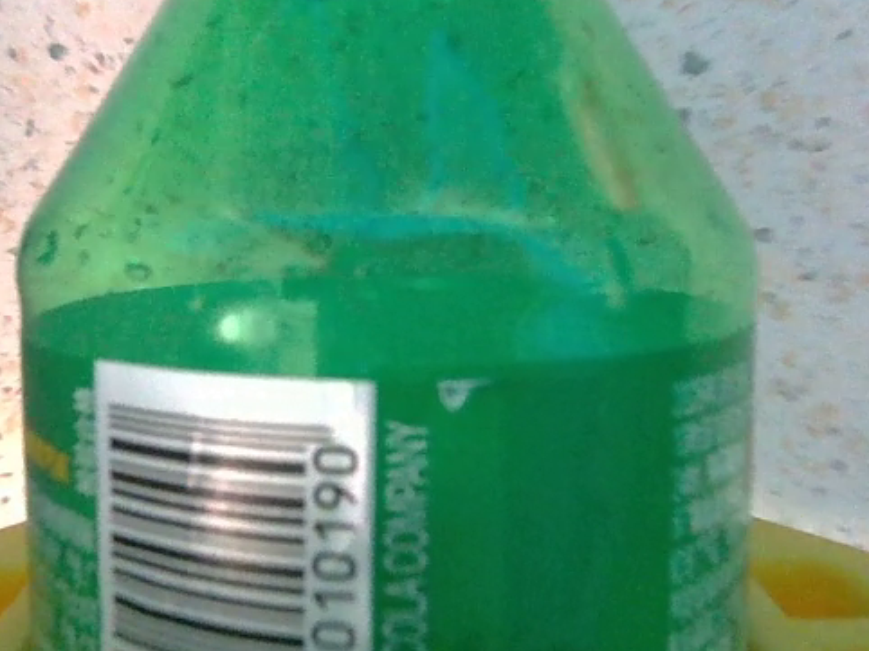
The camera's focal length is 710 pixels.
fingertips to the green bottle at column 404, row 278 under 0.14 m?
Yes.
